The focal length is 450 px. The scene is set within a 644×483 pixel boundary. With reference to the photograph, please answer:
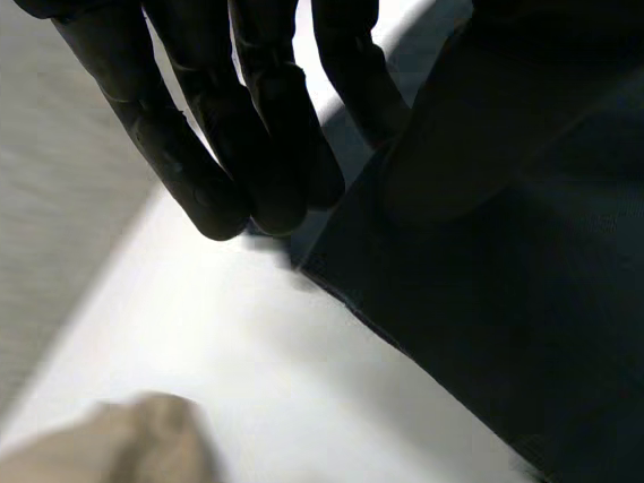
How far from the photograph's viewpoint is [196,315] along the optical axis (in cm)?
43.4

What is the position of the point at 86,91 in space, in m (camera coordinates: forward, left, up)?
(0.619, 0.328, 0.210)

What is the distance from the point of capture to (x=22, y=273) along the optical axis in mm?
598

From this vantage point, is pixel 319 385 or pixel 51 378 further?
pixel 51 378

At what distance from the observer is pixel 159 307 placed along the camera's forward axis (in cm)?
46.4

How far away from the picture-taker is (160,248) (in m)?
0.521

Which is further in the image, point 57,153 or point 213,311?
point 57,153

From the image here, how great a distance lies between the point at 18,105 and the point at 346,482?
593mm

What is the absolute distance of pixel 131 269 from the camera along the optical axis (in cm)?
52.4

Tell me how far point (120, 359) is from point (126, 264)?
0.129 m

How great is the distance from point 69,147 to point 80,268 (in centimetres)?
16.9

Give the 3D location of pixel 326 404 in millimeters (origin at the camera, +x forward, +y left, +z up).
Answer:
(336, -4, -124)

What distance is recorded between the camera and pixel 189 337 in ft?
1.382

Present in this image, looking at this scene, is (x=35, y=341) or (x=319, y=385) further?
(x=35, y=341)

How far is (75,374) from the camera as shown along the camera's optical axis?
0.481 m

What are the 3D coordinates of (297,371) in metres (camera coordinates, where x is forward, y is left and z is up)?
(0.359, 0.020, -0.105)

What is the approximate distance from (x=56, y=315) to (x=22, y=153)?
8.52 inches

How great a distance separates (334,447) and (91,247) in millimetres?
486

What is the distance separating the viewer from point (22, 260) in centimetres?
59.6

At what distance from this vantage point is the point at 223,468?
13.20 inches

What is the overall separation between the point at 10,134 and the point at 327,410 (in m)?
0.534
